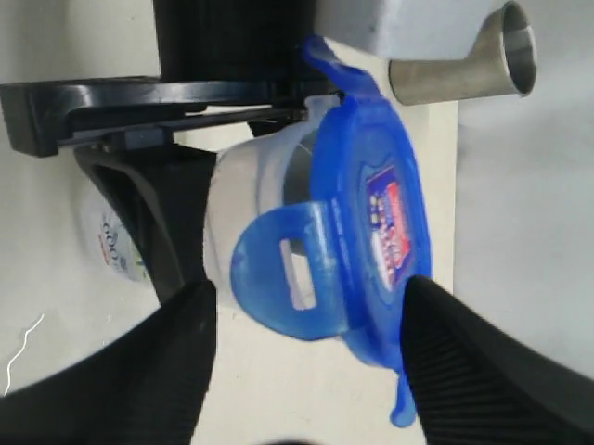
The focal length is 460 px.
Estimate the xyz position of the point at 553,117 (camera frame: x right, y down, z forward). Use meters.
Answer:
(0.298, -0.100, 0.534)

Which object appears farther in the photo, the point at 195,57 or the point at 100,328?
the point at 100,328

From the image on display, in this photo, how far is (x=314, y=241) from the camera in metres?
0.112

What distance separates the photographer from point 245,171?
15.4 cm

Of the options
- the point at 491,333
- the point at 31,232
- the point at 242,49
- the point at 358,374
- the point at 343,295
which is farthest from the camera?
the point at 358,374

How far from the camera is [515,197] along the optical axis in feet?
1.828

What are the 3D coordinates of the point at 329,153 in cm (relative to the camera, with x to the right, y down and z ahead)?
(0.9, -1.3, 12.1)

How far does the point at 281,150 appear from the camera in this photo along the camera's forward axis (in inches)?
5.75

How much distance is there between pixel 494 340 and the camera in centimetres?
8.4

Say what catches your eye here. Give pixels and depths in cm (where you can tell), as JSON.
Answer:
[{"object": "clear container", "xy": [255, 199]}, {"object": "blue lid", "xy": [371, 213], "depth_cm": 13.4}]

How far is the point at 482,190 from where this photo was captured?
0.587m

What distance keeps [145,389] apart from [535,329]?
0.559 meters

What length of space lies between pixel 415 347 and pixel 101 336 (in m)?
0.228

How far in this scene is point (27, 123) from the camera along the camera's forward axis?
0.432 feet

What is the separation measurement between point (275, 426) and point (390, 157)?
0.301 m

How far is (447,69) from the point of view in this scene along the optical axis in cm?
45.0

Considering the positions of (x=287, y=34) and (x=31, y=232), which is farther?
(x=31, y=232)

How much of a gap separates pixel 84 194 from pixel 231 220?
6.23 inches
